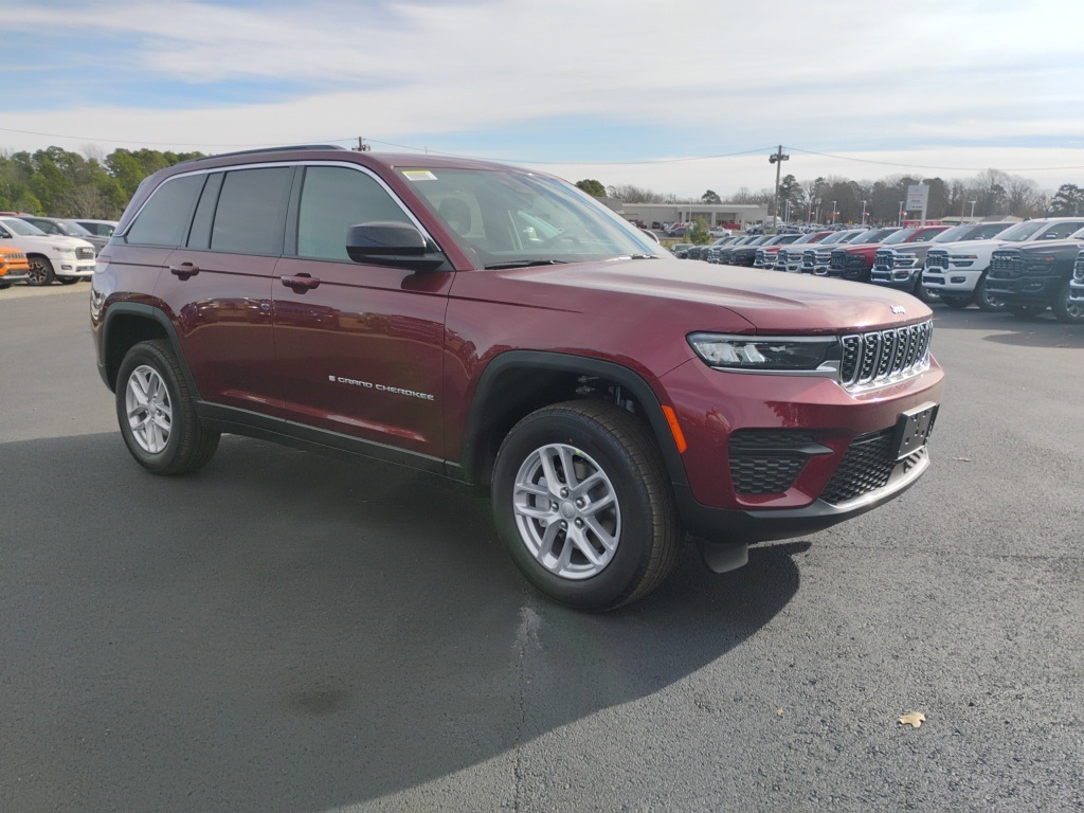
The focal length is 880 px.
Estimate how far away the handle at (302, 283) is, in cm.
398.1
